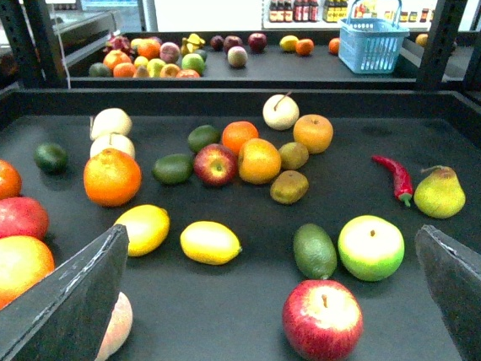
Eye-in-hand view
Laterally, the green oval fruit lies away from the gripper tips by 0.088 metres to the right.
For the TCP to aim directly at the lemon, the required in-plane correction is 0.054 metres to the left and 0.263 metres down.
